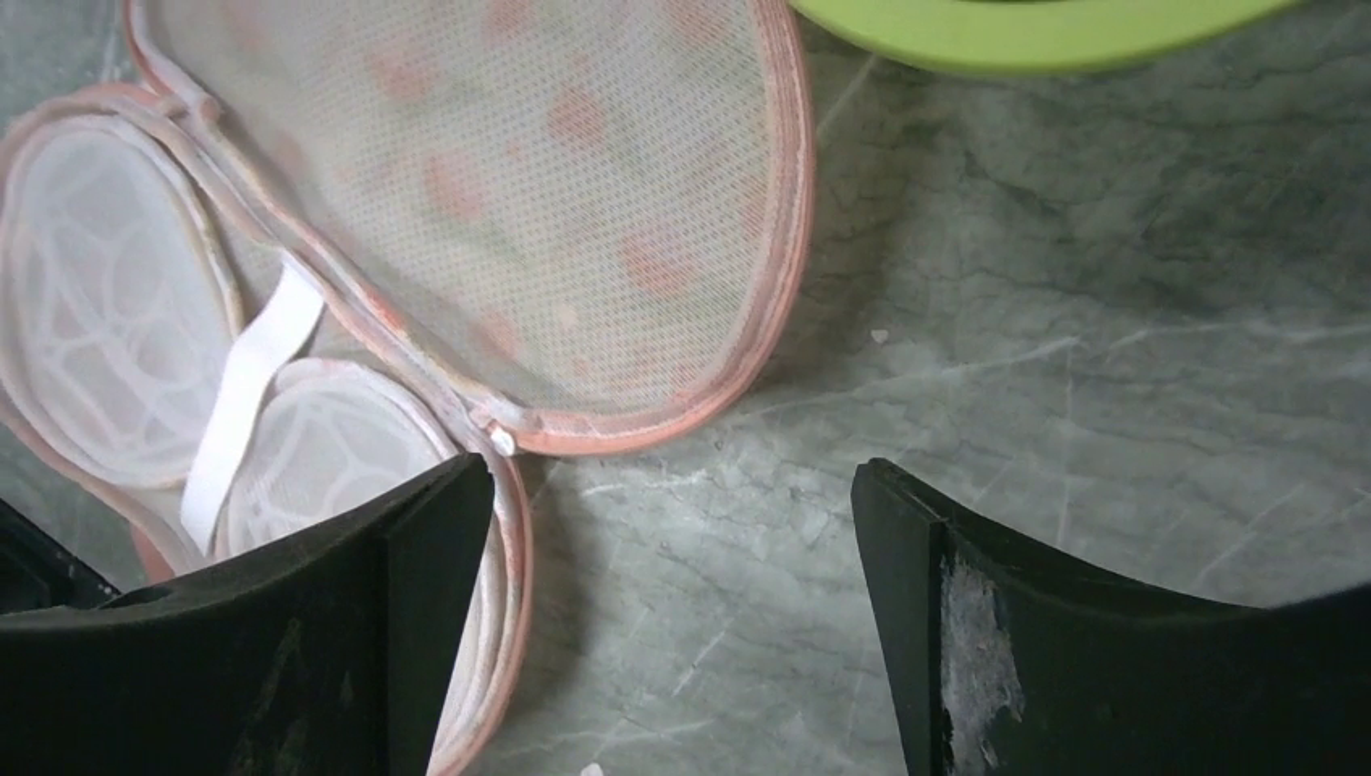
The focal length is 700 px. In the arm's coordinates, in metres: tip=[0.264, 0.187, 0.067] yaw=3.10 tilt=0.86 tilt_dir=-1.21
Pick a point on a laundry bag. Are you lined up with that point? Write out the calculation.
Laundry bag: pixel (416, 235)
Spot straight below the gripper: (763, 430)
Error right in the image ≈ -0.128 m
Error up in the image ≈ 0.062 m
Image right, in the arm's axes = (cos(yaw), sin(yaw)) = (cos(3.10), sin(3.10)) = (-0.999, 0.042)
Image up, in the arm's axes = (-sin(yaw), cos(yaw)) = (-0.042, -0.999)
Move = error right × image right + error up × image up = -0.128 × (-0.999, 0.042) + 0.062 × (-0.042, -0.999) = (0.125, -0.067) m
New position = tip + move = (0.264, 0.187) + (0.125, -0.067) = (0.389, 0.120) m
Length of the move = √(0.125² + (-0.067)²) = 0.142 m
Lined up (within 0.02 m)? 0.142 ≥ 0.02, so no
